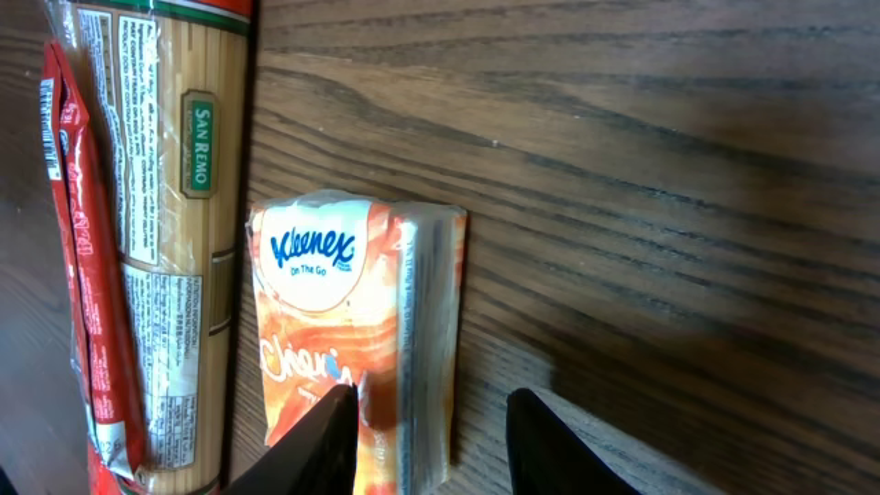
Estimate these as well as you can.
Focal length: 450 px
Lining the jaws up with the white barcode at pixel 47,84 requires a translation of 13 cm left and 6 cm up.
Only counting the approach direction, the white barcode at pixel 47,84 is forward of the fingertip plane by 8 cm.
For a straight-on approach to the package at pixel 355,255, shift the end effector 2 cm left and 3 cm up.
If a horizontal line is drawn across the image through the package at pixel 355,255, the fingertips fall below it.
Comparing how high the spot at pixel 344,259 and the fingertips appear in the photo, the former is higher.
